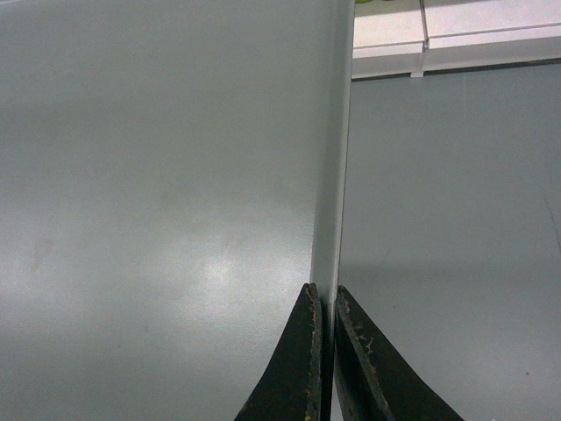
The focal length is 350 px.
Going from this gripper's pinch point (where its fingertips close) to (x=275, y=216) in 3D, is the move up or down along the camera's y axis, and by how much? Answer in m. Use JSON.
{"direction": "up", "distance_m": 0.024}

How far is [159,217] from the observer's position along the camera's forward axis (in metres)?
0.124

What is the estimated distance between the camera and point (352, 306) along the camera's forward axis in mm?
85

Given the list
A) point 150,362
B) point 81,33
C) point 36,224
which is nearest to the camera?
point 150,362

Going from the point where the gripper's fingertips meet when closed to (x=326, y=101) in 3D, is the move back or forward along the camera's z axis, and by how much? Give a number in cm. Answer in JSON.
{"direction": "forward", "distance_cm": 2.7}

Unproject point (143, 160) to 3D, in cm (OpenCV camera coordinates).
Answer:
(-5.6, -2.3, 13.5)

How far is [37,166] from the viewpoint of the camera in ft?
0.478

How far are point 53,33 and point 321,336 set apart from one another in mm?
198

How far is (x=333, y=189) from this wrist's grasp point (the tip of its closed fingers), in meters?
0.039

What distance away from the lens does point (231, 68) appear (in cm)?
14.2

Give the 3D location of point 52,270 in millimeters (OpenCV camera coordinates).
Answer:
(-86, 19, 127)

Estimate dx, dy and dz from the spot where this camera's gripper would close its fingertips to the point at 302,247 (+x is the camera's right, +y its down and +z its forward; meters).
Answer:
(-0.004, -0.014, 0.009)

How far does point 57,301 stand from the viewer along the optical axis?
123 mm

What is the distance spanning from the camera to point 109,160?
138 millimetres

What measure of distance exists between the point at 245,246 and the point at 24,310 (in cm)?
8.5

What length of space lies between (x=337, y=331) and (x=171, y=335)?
0.054m

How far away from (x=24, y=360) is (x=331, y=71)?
149 mm

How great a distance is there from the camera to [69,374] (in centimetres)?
11.4

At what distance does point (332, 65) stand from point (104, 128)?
0.096 meters

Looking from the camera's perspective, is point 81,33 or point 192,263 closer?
point 192,263

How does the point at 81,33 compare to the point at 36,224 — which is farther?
the point at 81,33

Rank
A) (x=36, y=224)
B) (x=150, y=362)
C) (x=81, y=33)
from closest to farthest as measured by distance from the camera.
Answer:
1. (x=150, y=362)
2. (x=36, y=224)
3. (x=81, y=33)

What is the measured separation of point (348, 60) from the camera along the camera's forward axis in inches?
5.44

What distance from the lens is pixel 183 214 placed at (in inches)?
4.84

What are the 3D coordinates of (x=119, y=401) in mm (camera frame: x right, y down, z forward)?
(-52, 56, 108)

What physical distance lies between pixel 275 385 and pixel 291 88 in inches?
4.16

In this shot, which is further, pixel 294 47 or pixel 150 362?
pixel 294 47
